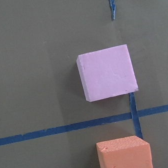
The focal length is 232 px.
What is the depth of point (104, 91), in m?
0.284
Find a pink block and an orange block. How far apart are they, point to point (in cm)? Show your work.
Pink block: pixel (108, 72), depth ≈ 28.5 cm
Orange block: pixel (126, 167), depth ≈ 27.9 cm
Offset in the image plane ≈ 11.7 cm
Depth offset = 28.5 - 27.9 = 0.6 cm
Total distance = sqrt(offset in the image plane^2 + depth offset^2) = sqrt(11.7^2 + 0.6^2) = 11.7 cm
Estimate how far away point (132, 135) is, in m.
0.342
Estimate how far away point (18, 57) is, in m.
0.340
